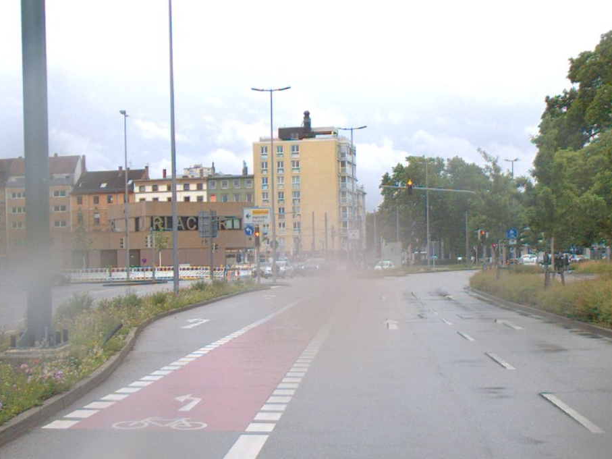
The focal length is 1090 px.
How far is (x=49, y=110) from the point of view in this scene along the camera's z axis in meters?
15.2

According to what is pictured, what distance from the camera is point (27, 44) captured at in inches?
590

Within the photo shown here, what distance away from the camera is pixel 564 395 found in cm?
1249

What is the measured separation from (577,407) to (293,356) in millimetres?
7100

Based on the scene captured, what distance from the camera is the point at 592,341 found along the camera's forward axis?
69.9 feet

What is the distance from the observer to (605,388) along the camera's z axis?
43.2 feet

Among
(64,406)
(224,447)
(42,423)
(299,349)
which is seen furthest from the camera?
(299,349)

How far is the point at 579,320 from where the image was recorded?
1062 inches

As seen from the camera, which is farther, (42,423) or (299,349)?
(299,349)

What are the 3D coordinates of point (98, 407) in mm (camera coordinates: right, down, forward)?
(-2231, 1827, 11737)

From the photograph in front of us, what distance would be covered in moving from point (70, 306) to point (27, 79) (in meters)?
11.9

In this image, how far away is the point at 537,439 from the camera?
947cm

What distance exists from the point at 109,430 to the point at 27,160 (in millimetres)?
5897

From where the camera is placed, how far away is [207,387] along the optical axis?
13.6 m

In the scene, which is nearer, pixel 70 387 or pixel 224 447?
pixel 224 447

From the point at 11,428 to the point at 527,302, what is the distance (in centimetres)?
2992

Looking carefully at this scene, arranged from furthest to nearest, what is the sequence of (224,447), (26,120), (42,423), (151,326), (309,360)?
(151,326), (309,360), (26,120), (42,423), (224,447)

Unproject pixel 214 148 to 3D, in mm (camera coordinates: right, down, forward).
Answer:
(-5359, -4492, 64229)

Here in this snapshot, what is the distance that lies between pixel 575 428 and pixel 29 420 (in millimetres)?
5030

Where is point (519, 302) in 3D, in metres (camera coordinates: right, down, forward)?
(7.64, 2.49, 38.81)

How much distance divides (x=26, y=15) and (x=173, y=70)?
26573 mm

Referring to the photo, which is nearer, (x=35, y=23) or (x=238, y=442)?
(x=238, y=442)

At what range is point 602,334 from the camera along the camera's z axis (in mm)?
23300
